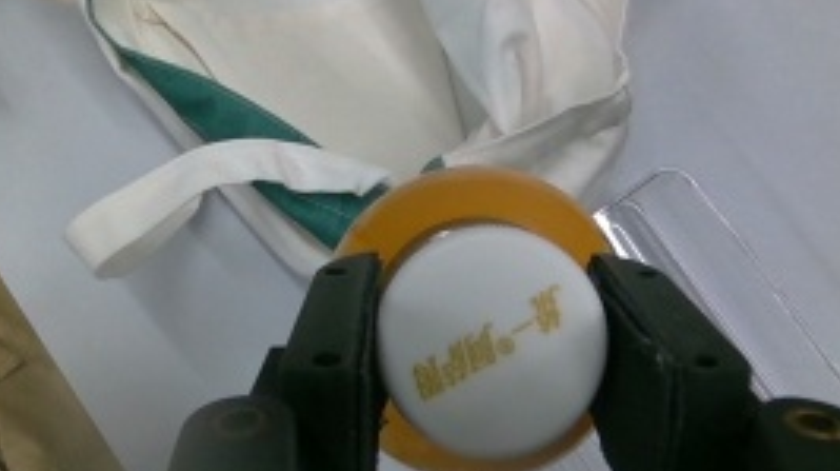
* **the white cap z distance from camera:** 88 mm
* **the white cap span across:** 29 mm
